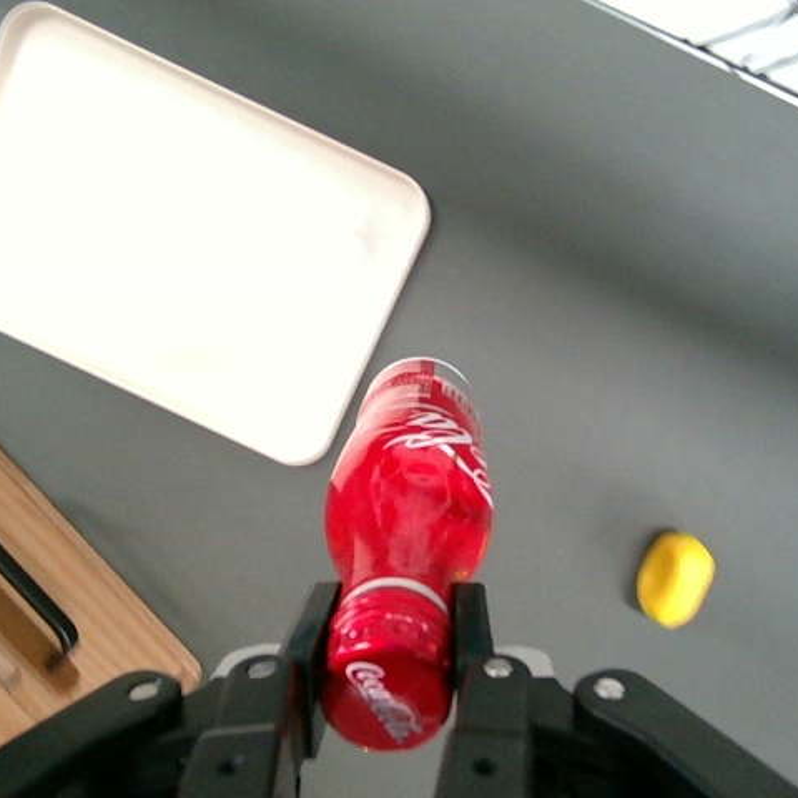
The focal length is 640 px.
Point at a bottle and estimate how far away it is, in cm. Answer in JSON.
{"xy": [408, 531], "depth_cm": 15.6}
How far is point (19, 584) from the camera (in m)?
0.47
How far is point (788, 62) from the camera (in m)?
0.52
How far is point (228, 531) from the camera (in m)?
0.59
